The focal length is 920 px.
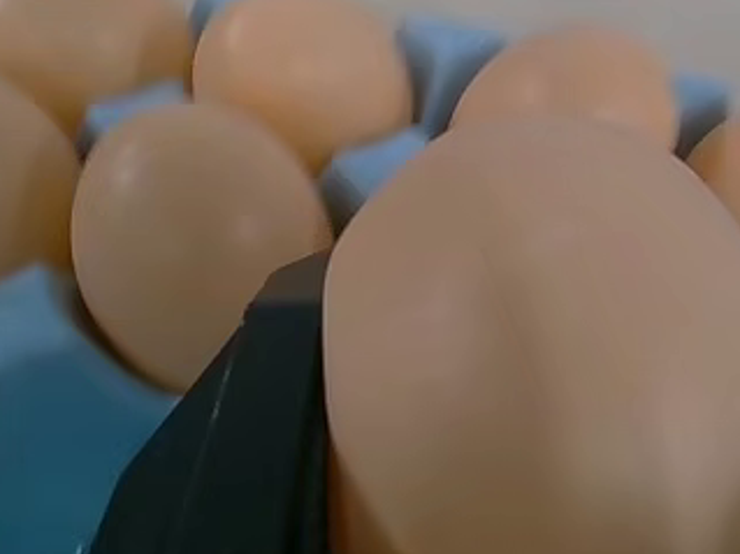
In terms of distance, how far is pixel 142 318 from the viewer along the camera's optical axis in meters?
0.145

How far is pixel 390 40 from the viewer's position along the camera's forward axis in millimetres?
194

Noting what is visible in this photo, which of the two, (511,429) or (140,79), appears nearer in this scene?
(511,429)

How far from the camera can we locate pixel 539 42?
0.183m

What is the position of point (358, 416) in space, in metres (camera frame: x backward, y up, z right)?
(-0.067, -0.010, -0.001)

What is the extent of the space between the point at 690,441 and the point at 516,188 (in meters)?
0.023

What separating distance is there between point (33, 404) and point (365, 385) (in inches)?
3.39

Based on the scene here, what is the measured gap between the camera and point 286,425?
0.214 ft

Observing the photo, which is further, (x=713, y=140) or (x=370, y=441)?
(x=713, y=140)

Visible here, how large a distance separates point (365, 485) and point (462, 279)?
0.053 ft

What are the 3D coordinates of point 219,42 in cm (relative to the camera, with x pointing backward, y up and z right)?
(-18.4, 4.7, -3.0)

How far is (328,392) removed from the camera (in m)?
0.070

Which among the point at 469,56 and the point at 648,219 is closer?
the point at 648,219

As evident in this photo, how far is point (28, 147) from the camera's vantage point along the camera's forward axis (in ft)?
0.549

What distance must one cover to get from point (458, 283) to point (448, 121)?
132 mm

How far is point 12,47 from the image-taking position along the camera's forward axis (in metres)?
0.188

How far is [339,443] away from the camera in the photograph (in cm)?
6.8

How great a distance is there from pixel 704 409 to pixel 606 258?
0.042ft

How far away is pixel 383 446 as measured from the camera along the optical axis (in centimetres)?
6.6

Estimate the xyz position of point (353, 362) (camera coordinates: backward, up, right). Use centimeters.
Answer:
(-6.9, -0.6, -0.1)

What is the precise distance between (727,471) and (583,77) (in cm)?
12.5
